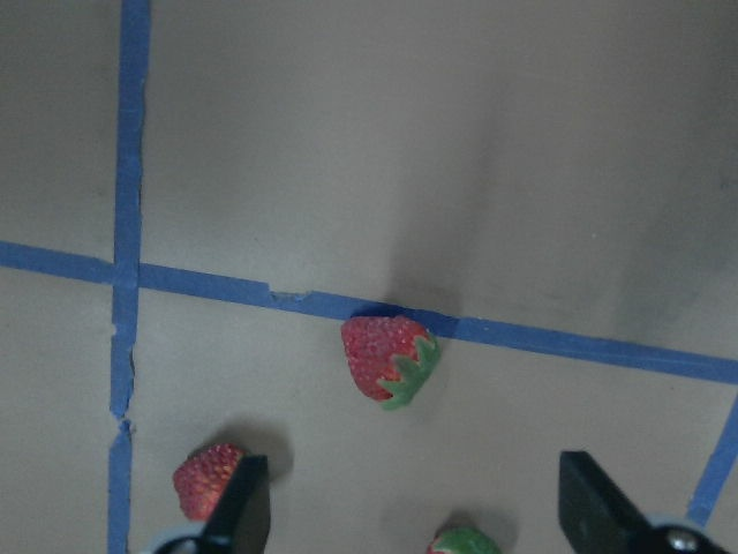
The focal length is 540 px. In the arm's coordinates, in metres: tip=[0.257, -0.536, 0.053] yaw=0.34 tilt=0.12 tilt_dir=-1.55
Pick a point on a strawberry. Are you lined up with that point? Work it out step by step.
Strawberry: at (393, 352)
Where the gripper would land: (408, 396)
Offset right in the image ≈ -0.006 m
Offset up in the image ≈ 0.029 m
Image right, in the arm's axes = (cos(yaw), sin(yaw)) = (cos(0.34), sin(0.34)) = (0.943, 0.333)
Image up, in the arm's axes = (-sin(yaw), cos(yaw)) = (-0.333, 0.943)
Move = offset right × image right + offset up × image up = -0.006 × (0.943, 0.333) + 0.029 × (-0.333, 0.943) = (-0.015, 0.025) m
New position = tip + move = (0.257, -0.536) + (-0.015, 0.025) = (0.242, -0.511) m
Distance to move = √((-0.015)² + 0.025²) = 0.029 m
Lined up (within 0.02 m)? 0.029 ≥ 0.02, so no
